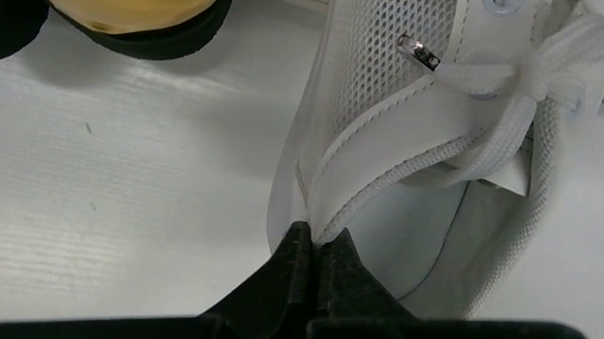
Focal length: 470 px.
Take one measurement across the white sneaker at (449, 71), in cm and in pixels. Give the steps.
True size ~ 8.0 cm
Edges: (326, 33), (592, 116)
Size in the image = sqrt((592 - 326)**2 + (116 - 33)**2) = 279 px
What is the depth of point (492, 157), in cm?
11.9
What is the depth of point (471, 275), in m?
0.149
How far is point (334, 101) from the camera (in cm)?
13.5
